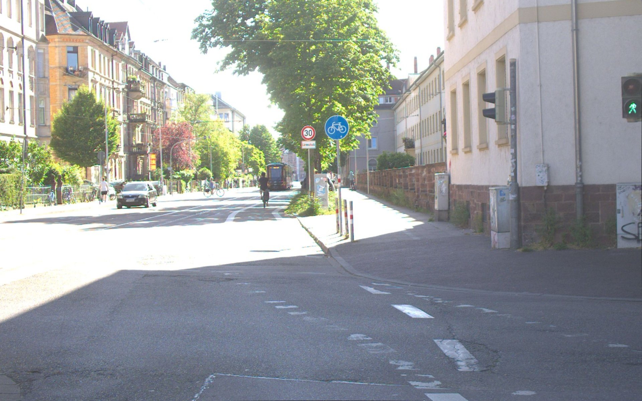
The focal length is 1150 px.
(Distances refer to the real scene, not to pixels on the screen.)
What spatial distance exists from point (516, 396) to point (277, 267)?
11772 mm

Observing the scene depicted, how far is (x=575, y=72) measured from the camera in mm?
19348

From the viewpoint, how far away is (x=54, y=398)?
7.94 m

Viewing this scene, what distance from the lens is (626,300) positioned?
46.8ft

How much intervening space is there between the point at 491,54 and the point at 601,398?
16.9m

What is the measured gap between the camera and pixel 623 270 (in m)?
16.9

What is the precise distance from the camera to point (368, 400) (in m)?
7.94

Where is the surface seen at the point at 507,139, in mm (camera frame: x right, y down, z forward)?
(3688, -1101, 22394)

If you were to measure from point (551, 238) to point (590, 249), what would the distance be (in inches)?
28.6

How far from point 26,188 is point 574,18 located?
46.5 metres

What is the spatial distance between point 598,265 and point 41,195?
5164 centimetres

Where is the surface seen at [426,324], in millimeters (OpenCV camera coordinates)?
(1100, 1304, 11708)

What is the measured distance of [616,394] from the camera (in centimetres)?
828

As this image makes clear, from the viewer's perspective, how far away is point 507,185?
890 inches

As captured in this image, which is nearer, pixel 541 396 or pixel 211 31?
pixel 541 396

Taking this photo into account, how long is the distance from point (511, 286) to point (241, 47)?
4498 cm

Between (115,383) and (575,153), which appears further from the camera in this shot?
(575,153)

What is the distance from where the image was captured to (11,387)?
8.31 m

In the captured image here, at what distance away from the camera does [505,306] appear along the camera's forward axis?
13.7 metres

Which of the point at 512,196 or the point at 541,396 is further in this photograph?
the point at 512,196

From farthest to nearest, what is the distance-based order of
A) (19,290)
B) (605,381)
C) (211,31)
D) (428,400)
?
(211,31)
(19,290)
(605,381)
(428,400)

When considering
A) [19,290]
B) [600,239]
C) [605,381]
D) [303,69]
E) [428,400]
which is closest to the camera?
[428,400]

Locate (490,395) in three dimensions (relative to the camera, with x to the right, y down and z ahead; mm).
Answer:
(1247, 1440, 8329)
